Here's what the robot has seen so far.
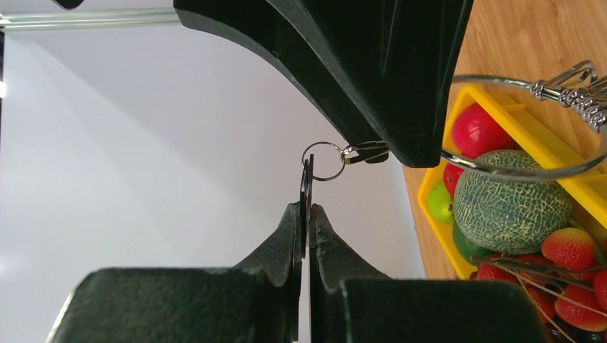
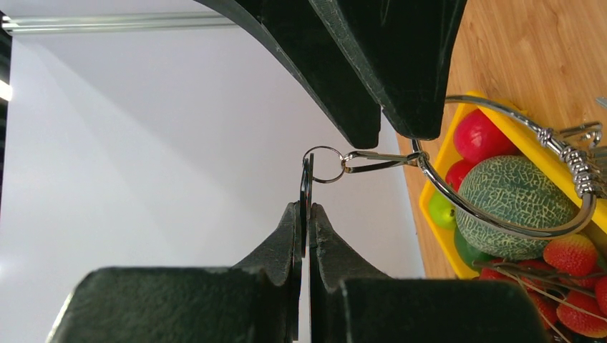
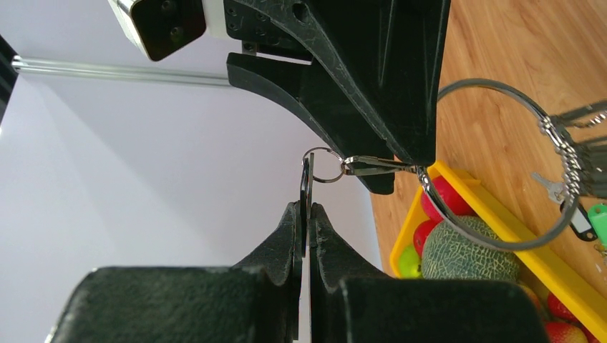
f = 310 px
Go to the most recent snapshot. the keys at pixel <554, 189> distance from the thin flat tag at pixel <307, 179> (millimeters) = 372
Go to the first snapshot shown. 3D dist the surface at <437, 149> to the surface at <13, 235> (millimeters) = 904
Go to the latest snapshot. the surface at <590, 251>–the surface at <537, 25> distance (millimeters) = 279
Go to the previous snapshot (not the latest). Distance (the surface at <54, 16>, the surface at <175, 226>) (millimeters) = 621
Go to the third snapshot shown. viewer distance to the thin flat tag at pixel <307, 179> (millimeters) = 125
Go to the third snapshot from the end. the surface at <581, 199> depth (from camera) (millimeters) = 275
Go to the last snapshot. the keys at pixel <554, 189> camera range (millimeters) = 359
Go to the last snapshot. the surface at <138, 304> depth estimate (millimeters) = 31
